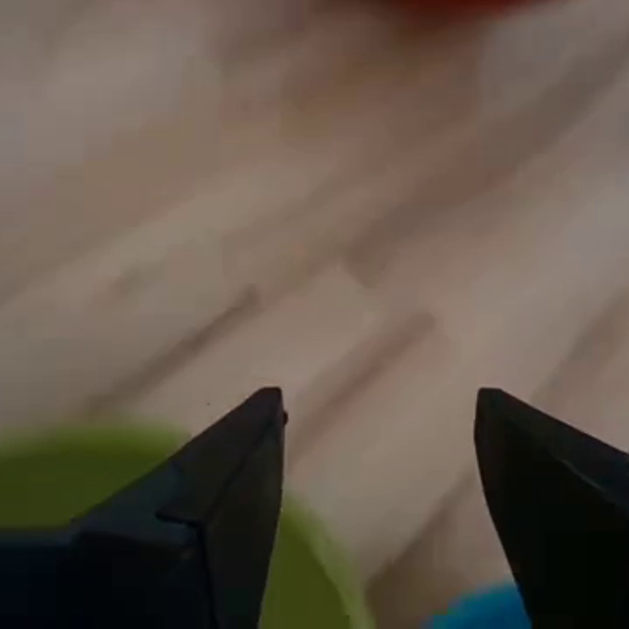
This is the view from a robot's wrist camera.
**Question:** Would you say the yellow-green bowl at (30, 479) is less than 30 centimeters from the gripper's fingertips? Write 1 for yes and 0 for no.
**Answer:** 1

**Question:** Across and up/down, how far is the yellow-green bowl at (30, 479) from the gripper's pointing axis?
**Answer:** 11.0 centimeters left and 5.4 centimeters down

